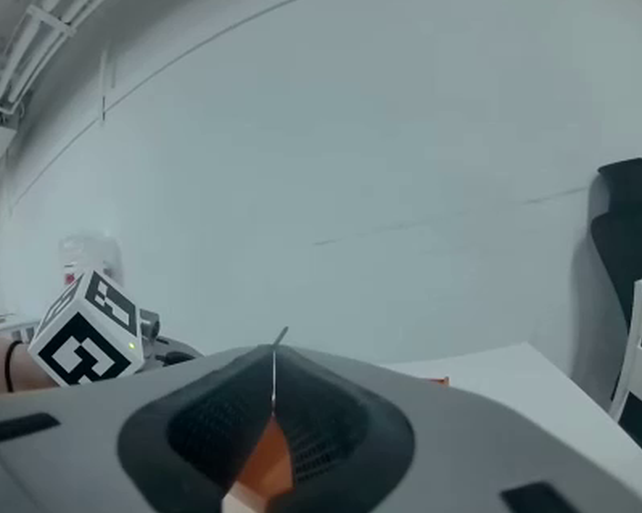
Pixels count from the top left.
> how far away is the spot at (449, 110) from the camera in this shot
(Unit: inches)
26.8
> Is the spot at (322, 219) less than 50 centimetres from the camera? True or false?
false
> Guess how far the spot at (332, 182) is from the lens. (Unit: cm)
78.5
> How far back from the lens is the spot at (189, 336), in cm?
97.1
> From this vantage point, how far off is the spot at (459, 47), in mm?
633
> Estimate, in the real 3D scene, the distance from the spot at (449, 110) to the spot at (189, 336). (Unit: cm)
134.2
